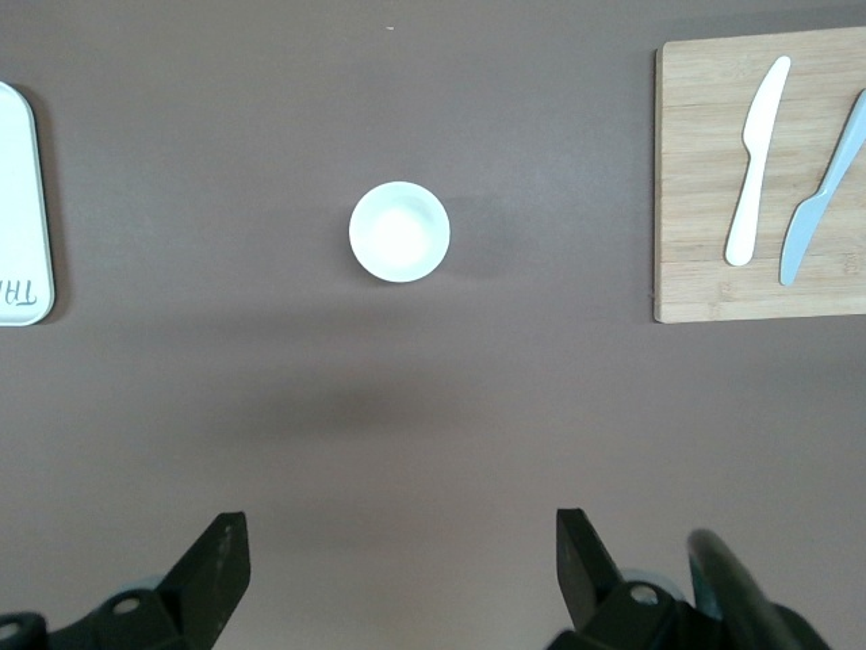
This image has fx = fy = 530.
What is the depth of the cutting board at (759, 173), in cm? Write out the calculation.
True span: about 23.9 cm
Opposite edges: (759, 35), (759, 318)
Apparent span = 318 - 35 = 283 px
Depth = focal length * true span / apparent span = 530 * 23.9 / 283 = 44.8 cm
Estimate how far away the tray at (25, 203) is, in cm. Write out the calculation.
True span: about 20.5 cm
Opposite edges: (27, 100), (27, 325)
Apparent span = 325 - 100 = 225 px
Depth = focal length * true span / apparent span = 530 * 20.5 / 225 = 48.3 cm
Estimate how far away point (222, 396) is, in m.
0.508
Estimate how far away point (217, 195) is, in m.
0.478
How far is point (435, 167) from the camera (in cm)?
46.9
